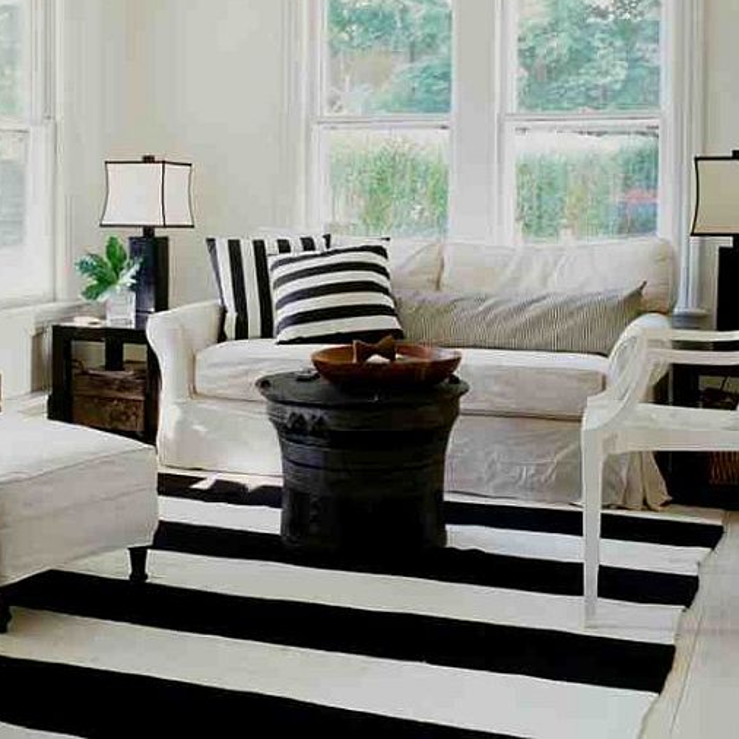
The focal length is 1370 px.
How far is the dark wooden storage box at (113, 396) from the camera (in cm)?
555.9
